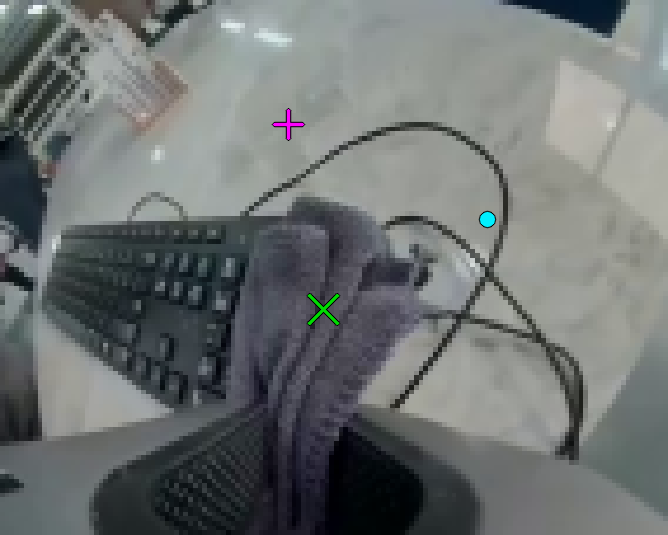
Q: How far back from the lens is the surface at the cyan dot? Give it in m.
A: 0.144 m.
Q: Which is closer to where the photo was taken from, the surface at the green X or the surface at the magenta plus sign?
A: The surface at the green X.
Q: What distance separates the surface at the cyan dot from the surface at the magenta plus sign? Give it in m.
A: 0.175 m.
